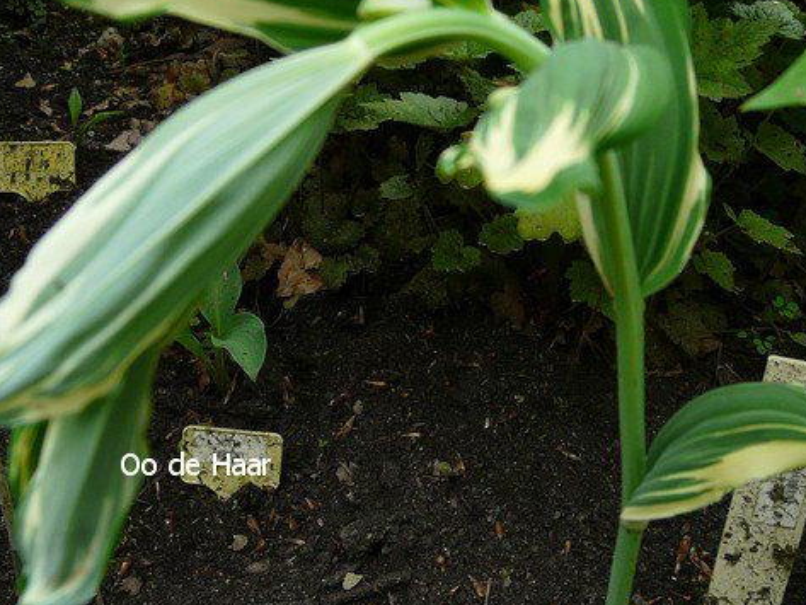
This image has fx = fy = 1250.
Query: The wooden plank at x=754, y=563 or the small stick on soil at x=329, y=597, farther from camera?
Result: small stick on soil
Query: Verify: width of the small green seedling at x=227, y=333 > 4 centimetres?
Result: yes
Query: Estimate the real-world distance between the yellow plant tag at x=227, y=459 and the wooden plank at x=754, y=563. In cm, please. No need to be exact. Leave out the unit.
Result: 32
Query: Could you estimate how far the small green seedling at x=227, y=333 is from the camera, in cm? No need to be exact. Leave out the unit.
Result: 78
